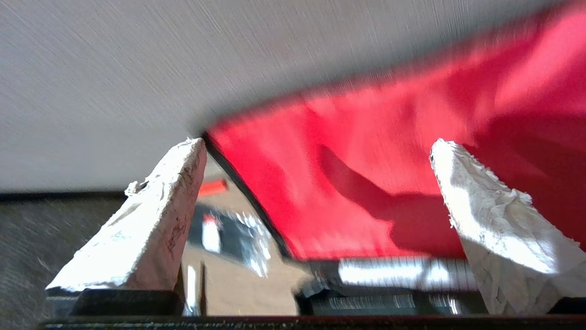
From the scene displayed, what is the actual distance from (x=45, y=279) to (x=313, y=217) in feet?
1.310

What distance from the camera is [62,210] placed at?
41.6cm

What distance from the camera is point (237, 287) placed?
1.694 feet

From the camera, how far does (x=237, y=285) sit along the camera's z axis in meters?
0.516

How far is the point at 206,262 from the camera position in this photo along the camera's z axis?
1.813 ft

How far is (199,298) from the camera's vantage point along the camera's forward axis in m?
0.559

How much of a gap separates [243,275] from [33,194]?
0.326m

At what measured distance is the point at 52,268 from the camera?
0.399 meters

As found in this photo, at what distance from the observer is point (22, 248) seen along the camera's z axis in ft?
1.235

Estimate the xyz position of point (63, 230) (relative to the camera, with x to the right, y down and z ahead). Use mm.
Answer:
(-328, 91, 414)

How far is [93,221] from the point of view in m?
0.445

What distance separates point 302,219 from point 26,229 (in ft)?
1.271

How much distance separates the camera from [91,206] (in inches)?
17.58

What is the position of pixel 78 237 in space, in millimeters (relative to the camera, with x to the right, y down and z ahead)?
(-316, 104, 427)

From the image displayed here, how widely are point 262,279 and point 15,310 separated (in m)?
0.320

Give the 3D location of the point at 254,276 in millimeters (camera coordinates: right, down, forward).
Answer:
(-68, 185, 497)
